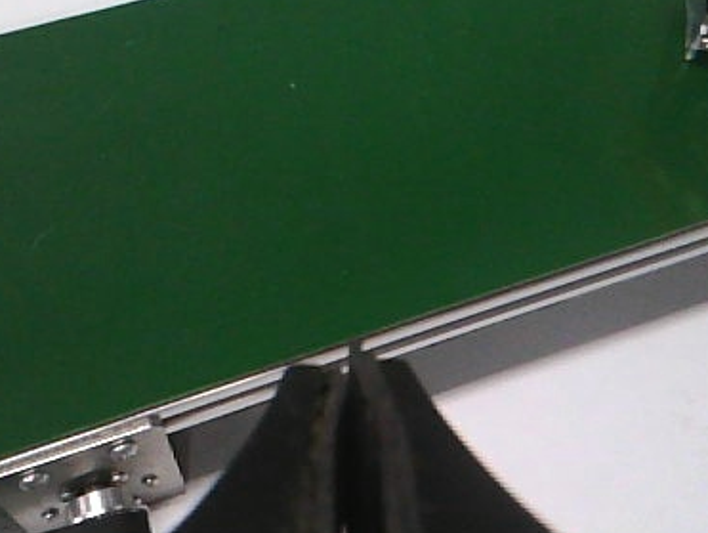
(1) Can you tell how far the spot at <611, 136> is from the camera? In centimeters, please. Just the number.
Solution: 30.6
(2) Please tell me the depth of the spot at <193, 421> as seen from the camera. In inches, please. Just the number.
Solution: 10.7
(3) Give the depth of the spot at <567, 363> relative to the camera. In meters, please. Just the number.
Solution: 0.343
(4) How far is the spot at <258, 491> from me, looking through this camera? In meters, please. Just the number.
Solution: 0.086
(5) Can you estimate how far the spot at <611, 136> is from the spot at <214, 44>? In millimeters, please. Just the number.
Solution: 139
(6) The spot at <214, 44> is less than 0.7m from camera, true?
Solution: Yes.
